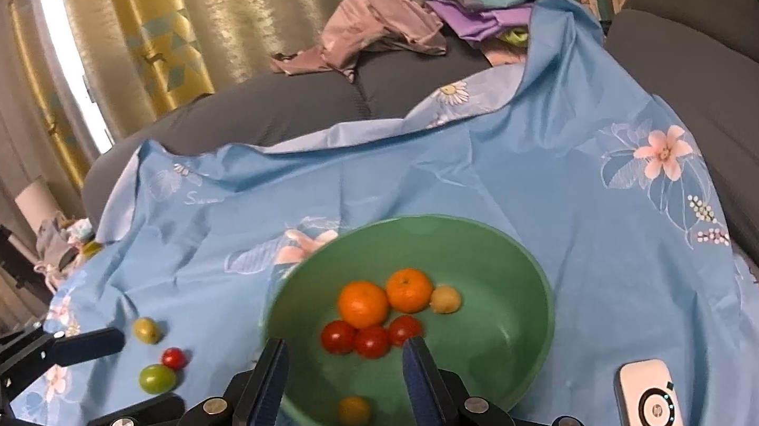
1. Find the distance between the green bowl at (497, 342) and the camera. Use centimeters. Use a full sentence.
The distance between the lens and the green bowl at (497, 342) is 24.0 centimeters.
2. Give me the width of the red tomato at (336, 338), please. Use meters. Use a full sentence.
Side to side, the width of the red tomato at (336, 338) is about 0.029 meters.
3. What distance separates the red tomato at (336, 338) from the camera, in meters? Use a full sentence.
The estimated depth of the red tomato at (336, 338) from the camera is 0.276 meters.
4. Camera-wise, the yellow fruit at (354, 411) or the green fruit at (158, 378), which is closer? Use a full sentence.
Of the yellow fruit at (354, 411) and the green fruit at (158, 378), the one in front from the camera's view is the yellow fruit.
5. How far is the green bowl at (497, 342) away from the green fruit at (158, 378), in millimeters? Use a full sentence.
Taking depth into account, the green bowl at (497, 342) and the green fruit at (158, 378) are 332 millimeters apart.
